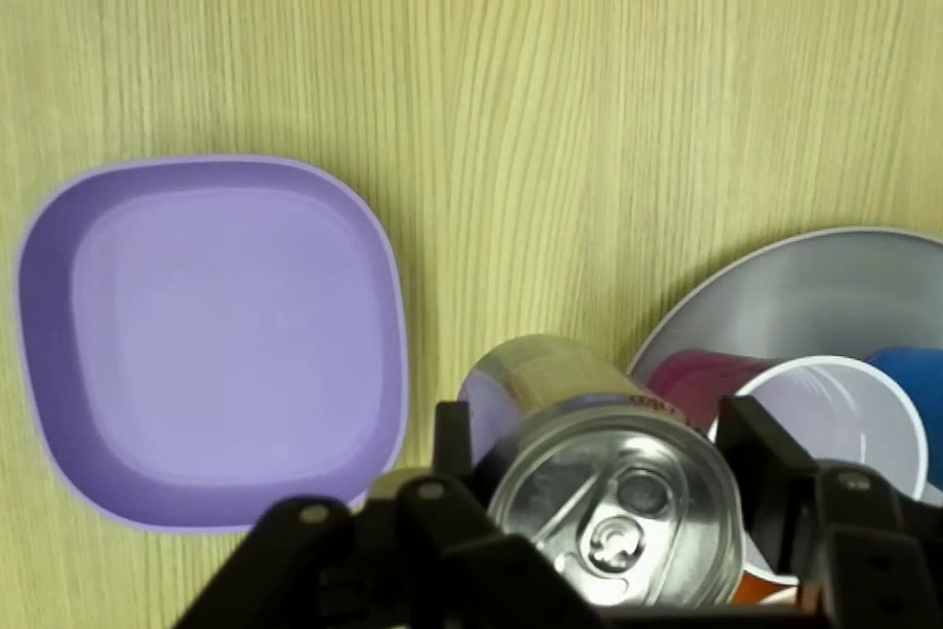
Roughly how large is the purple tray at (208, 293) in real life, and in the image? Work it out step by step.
Real span ≈ 18.6 cm
Edge pixels: (25, 363), (403, 323)
Span in the image = √((403 − 25)² + (363 − 323)²) = 380 px
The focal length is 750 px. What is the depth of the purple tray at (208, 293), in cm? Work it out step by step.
Depth = focal length × real span ÷ span in the image = 750 × 18.6 ÷ 380 = 36.7 cm
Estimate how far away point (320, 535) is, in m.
0.111
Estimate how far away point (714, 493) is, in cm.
14.7
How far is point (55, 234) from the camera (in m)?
0.374
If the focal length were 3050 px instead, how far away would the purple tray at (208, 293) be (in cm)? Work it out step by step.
Depth = focal length × real span ÷ span in the image = 3050 × 18.6 ÷ 380 = 149.3 cm
